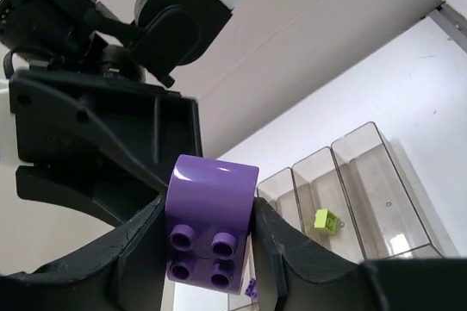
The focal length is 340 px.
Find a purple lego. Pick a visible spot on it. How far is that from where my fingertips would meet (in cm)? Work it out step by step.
Where the fingertips would meet: at (208, 204), depth: about 14.9 cm
Purple lego: at (211, 192), depth: about 12.1 cm
Ahead = object depth - fingertip depth = 12.1 - 14.9 = -2.8 cm
Right of the fingertips: about 0.2 cm
Down from the fingertips: about -0.7 cm
Distance = sqrt(ahead^2 + right^2 + down^2) = sqrt((-2.8)^2 + 0.2^2 + (-0.7)^2) = 2.9 cm
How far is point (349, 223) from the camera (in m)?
0.537
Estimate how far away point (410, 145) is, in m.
0.529
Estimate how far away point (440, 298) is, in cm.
3.1
